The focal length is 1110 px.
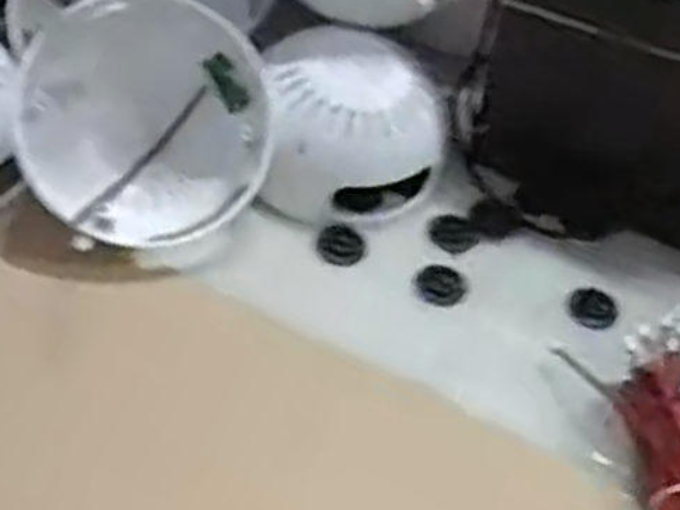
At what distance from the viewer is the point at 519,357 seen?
51.8cm

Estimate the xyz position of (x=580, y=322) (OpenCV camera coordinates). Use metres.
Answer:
(0.116, 0.032, 0.528)

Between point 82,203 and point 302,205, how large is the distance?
0.341ft

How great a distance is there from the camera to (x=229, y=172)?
1.769ft

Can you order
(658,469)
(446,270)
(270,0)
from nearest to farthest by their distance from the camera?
1. (658,469)
2. (446,270)
3. (270,0)

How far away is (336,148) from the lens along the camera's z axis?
1.762 ft

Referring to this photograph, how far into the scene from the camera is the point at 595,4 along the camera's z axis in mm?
510

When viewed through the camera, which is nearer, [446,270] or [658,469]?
[658,469]

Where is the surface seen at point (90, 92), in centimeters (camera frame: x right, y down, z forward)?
(-11.8, -7.7, 53.3)

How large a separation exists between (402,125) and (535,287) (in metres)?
0.102

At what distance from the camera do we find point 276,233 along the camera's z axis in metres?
0.547

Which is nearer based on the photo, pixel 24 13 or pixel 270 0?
pixel 24 13

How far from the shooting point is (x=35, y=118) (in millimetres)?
514

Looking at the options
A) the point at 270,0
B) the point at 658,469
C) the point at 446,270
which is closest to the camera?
the point at 658,469

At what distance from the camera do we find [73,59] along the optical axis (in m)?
0.521

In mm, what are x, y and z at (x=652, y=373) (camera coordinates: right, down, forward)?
(135, 51, 472)

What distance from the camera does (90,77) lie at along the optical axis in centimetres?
53.0

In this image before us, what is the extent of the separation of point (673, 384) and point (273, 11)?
0.291 metres

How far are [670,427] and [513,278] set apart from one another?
4.86 inches

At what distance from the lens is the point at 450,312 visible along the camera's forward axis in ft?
1.735

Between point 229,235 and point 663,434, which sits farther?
point 229,235

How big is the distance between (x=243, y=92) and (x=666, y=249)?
0.741ft

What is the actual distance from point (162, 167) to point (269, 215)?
0.059 metres
